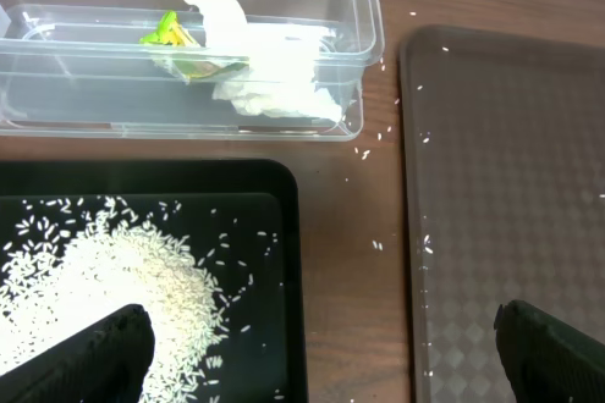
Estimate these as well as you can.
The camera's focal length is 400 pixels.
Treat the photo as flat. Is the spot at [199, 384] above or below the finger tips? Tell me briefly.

In the photo, the spot at [199, 384] is below the finger tips.

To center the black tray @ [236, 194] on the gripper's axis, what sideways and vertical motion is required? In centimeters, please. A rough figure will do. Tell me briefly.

Go 7 cm to the left and 8 cm down.

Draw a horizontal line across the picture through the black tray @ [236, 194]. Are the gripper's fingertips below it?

Yes.

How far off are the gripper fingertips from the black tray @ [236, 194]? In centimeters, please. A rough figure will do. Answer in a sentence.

Measured from the fingertips, the black tray @ [236, 194] is 24 cm away.

